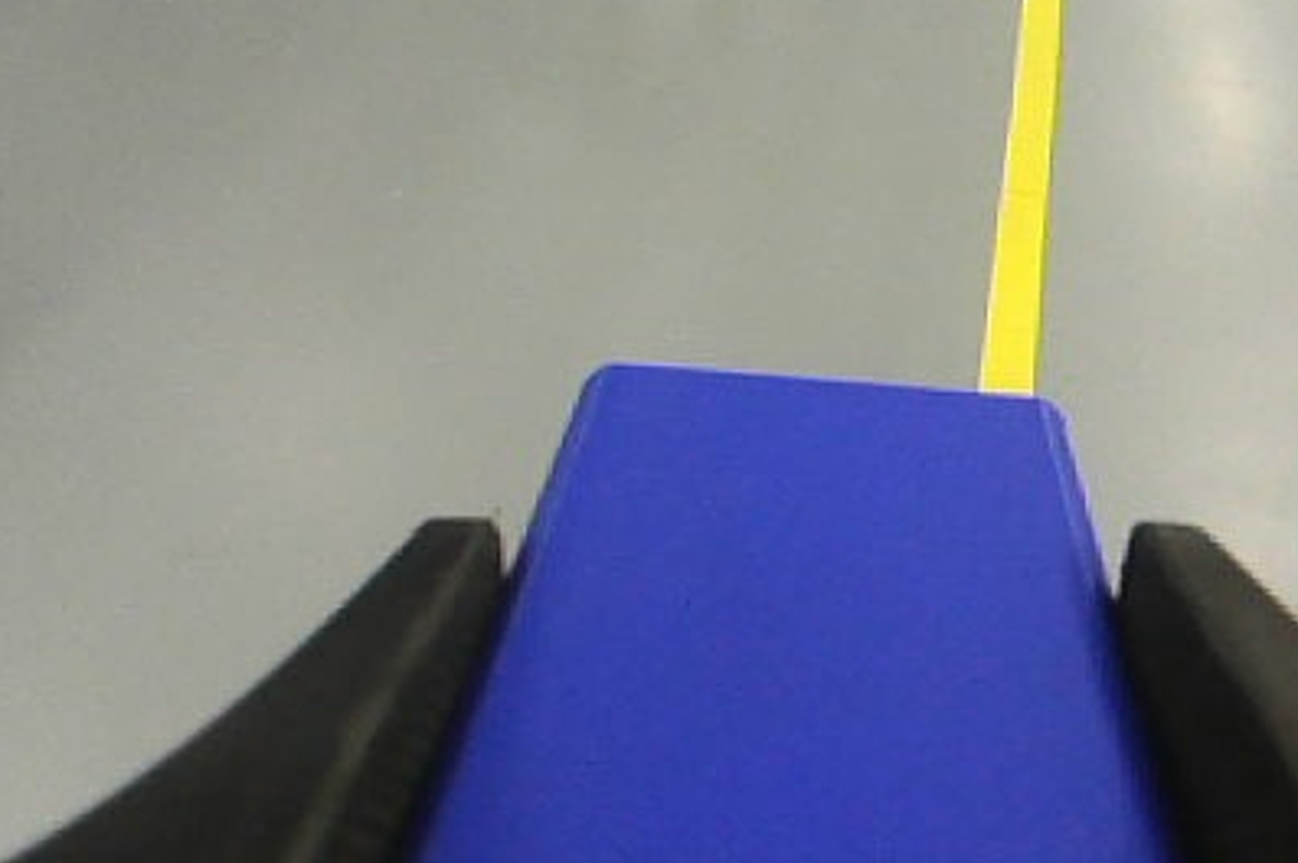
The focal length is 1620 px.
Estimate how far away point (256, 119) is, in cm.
197.0
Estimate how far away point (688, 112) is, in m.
2.036
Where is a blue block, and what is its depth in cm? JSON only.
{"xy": [796, 805], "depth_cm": 9.8}
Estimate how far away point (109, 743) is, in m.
1.253
